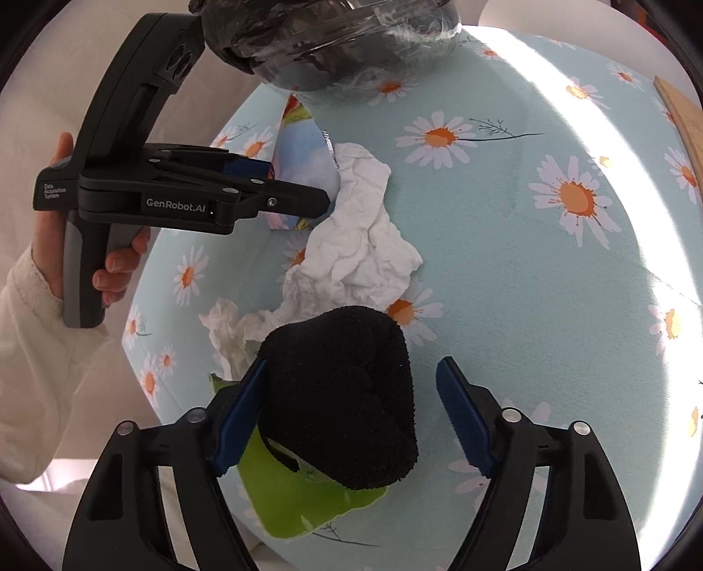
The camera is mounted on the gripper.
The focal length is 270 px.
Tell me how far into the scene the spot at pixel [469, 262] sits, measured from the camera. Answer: 135mm
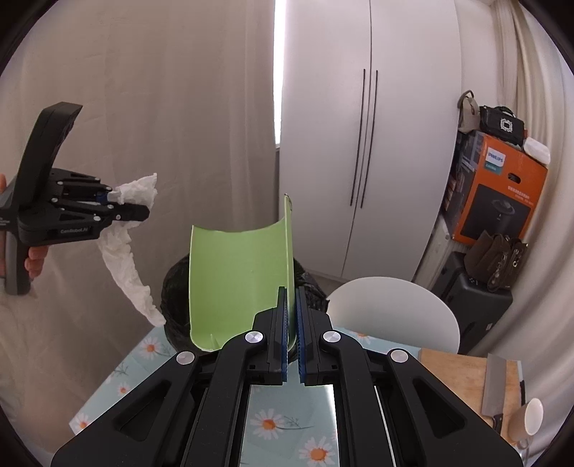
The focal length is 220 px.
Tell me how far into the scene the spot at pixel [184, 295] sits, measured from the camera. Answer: 359mm
